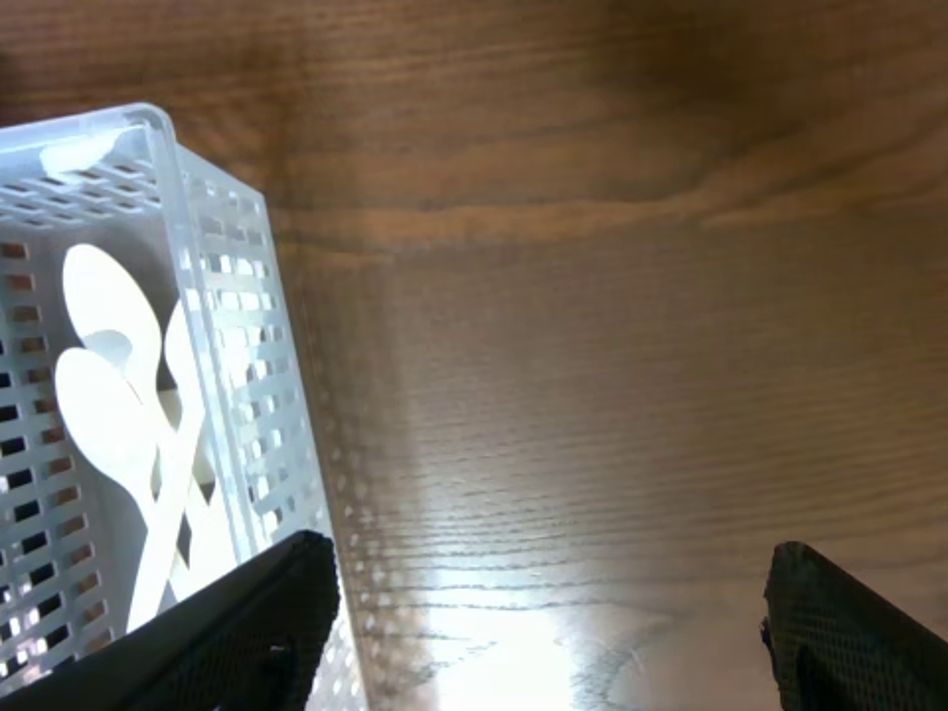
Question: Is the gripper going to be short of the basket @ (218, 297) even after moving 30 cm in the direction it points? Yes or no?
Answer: no

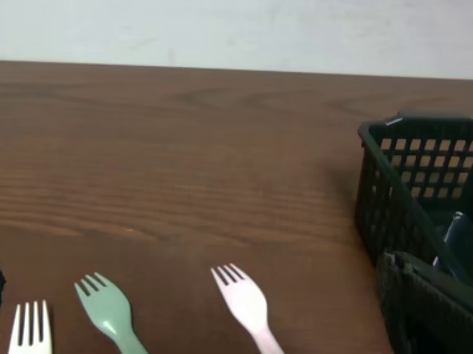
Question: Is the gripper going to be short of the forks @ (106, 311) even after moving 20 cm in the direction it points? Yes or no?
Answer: no

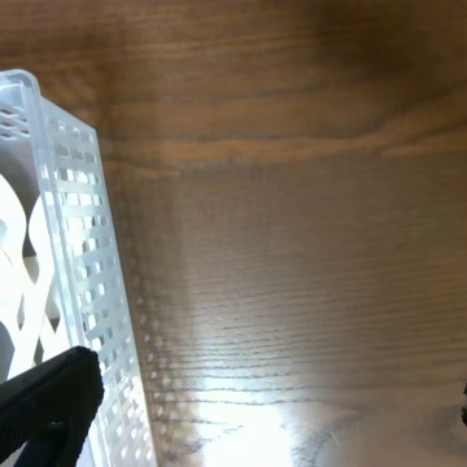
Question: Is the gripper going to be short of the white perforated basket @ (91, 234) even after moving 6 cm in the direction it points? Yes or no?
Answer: yes

